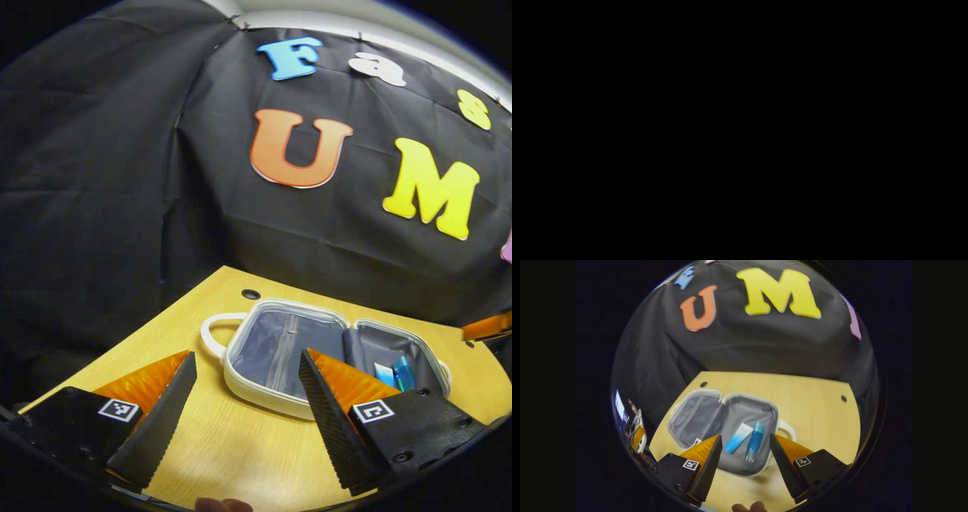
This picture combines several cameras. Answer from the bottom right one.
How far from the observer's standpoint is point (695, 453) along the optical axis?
97 mm

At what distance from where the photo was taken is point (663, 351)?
0.53m

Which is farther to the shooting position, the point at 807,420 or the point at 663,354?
the point at 663,354

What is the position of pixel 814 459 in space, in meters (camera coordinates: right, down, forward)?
(0.062, 0.060, 0.068)

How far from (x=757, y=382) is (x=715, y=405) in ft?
0.79

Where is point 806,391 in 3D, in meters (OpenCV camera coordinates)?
(0.289, -0.027, 0.450)

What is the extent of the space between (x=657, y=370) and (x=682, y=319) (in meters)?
0.41

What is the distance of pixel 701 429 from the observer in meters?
0.35

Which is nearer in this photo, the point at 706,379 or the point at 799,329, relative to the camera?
the point at 799,329

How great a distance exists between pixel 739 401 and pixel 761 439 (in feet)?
0.59

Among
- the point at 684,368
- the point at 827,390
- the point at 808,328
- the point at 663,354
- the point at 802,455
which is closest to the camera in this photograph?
the point at 802,455

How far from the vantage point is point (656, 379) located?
2.134ft

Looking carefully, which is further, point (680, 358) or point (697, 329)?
point (680, 358)

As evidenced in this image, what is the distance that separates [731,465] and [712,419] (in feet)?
0.59

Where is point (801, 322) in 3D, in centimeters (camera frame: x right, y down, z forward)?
(24.1, -33.1, 31.4)

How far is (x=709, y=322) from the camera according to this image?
0.45 metres

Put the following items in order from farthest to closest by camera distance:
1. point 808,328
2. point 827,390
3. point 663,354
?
1. point 663,354
2. point 827,390
3. point 808,328

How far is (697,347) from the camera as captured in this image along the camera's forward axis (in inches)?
22.96

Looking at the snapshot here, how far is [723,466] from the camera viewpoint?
0.936 feet

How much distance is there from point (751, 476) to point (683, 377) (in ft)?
2.47

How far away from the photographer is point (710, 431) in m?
0.35

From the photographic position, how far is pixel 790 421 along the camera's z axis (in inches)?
14.46

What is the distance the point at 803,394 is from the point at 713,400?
372mm
